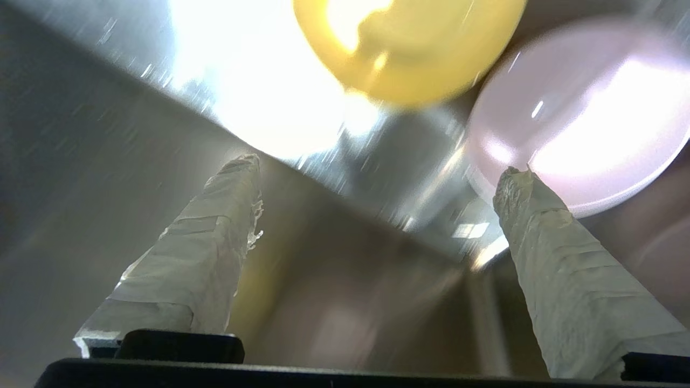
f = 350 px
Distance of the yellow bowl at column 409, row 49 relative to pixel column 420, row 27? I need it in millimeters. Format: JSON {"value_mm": 15}
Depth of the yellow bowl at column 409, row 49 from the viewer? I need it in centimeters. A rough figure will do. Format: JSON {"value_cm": 23}
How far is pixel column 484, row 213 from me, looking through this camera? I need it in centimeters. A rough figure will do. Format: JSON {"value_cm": 32}
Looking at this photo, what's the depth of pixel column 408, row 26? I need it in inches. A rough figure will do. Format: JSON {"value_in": 9}
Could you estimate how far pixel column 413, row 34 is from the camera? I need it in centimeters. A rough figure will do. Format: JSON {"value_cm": 23}
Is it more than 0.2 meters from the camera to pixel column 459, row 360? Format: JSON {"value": true}
